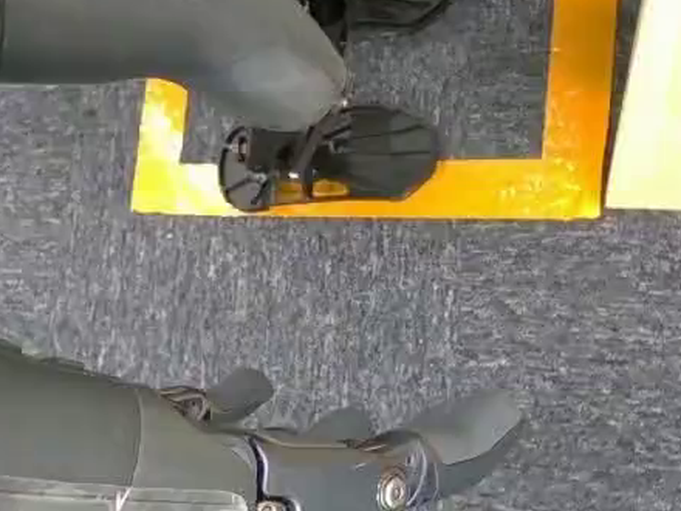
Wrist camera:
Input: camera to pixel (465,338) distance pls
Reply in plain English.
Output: Relative to the camera, pixel (465,338) sits at a depth of 0.660 metres.
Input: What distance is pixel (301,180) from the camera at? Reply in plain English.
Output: The depth of pixel (301,180) is 0.691 metres.
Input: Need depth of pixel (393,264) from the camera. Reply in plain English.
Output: From the viewpoint of this photo, pixel (393,264) is 0.691 metres away.
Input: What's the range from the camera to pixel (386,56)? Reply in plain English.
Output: The estimated depth of pixel (386,56) from the camera is 0.724 metres.
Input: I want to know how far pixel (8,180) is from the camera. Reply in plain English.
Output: The estimated depth of pixel (8,180) from the camera is 0.864 metres.
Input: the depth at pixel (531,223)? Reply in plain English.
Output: Looking through the camera, pixel (531,223) is about 0.654 metres away.
